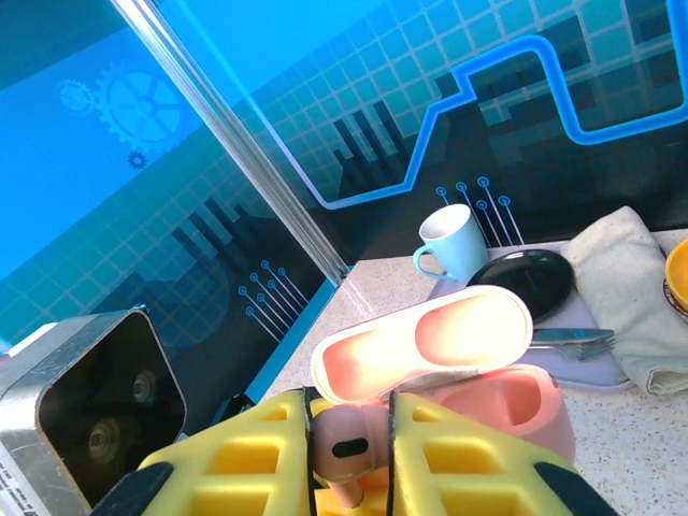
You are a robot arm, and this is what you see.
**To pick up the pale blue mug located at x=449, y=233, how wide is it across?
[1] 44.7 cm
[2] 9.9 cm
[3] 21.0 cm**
[2]

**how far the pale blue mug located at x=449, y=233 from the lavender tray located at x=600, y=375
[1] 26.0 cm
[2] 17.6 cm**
[1]

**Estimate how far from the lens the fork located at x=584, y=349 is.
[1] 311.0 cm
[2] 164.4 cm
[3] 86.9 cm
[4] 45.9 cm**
[4]

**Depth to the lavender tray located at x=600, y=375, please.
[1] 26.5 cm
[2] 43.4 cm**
[2]

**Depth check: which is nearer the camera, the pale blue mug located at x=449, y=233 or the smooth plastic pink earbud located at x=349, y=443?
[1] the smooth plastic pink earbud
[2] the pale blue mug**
[1]

